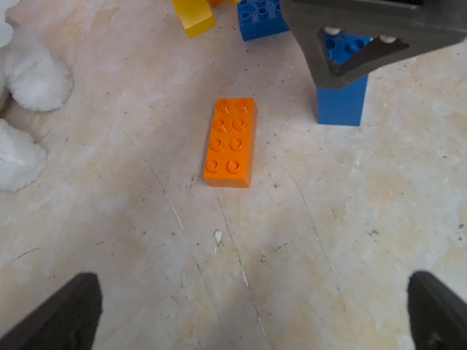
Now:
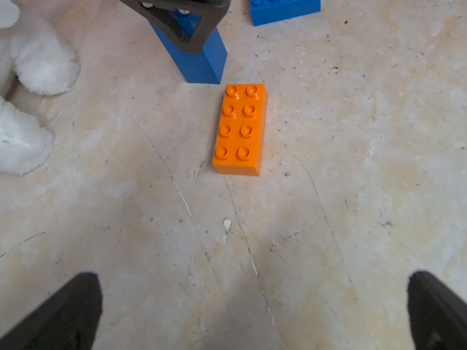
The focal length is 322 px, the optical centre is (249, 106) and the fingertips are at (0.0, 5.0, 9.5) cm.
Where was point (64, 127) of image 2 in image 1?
[57, 143]
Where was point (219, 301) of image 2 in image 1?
[211, 312]
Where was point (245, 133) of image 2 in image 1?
[235, 146]
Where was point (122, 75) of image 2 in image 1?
[115, 91]
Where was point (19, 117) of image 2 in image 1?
[12, 134]
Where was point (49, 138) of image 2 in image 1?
[43, 154]
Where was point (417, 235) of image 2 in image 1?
[402, 243]
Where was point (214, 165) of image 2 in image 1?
[205, 178]
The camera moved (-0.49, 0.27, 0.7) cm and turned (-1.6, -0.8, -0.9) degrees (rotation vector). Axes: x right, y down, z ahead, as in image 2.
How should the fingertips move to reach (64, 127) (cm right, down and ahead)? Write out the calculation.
Same point in image 1: (57, 143)
Lens distortion: small
Without the rotation = (57, 143) rotated by (1.6, 0.8, 0.9) degrees = (63, 131)
Parallax in y = 131 - 127 = 4 px, too small to triangulate
Depth ≈ 29.3 cm
Right of the camera ≈ -17.0 cm
Down from the camera ≈ 1.8 cm
From the fingertips = (right, down, depth) - fingertips = (-17.0, 1.8, 29.3) - (0.0, 5.0, 9.5) = (-17.0, -3.2, 19.8) cm
Is that point where the fingertips would close? no
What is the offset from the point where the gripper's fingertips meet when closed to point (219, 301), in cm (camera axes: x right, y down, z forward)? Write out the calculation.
Same point in image 1: (211, 312)
Lens distortion: small
Without the rotation = (211, 312) rotated by (1.6, 0.8, 0.9) degrees = (213, 299)
Parallax in x = 213 - 219 = -6 px, too small to triangulate
Depth ≈ 20.4 cm
Right of the camera ≈ -1.9 cm
Down from the camera ≈ 11.6 cm
From the fingertips = (right, down, depth) - fingertips = (-1.9, 11.6, 20.4) - (0.0, 5.0, 9.5) = (-1.9, 6.6, 10.9) cm
Is that point where the fingertips would close? no
